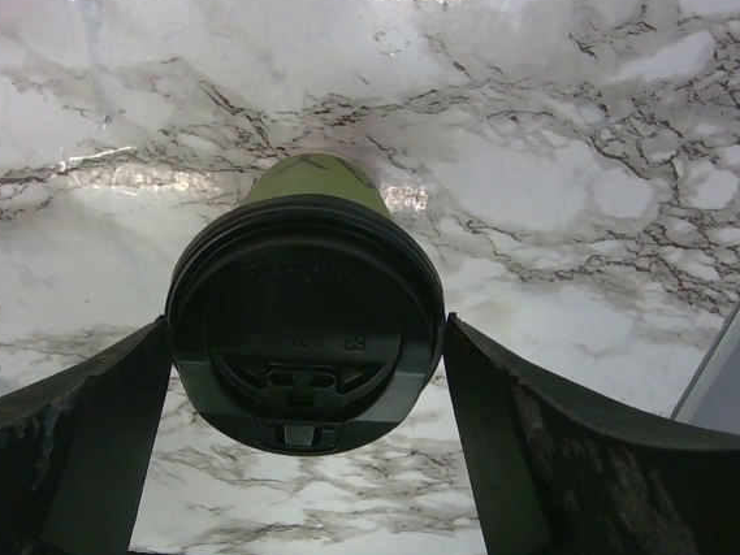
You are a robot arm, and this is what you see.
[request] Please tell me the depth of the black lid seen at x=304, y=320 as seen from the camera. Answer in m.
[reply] 0.151
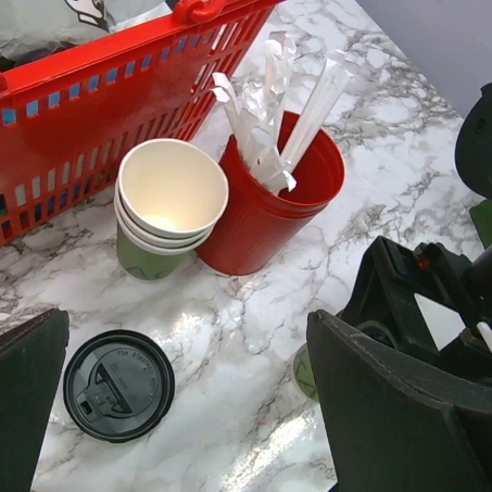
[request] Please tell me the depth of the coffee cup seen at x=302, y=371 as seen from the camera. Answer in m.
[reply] 0.438
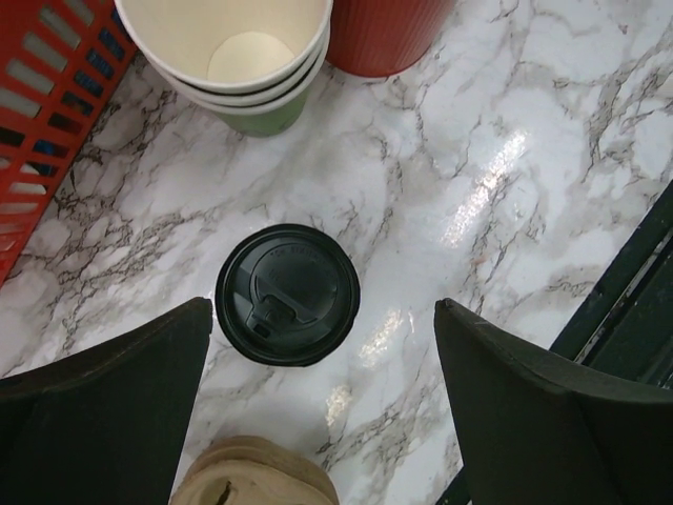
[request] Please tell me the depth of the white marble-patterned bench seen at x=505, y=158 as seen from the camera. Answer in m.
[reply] 0.322
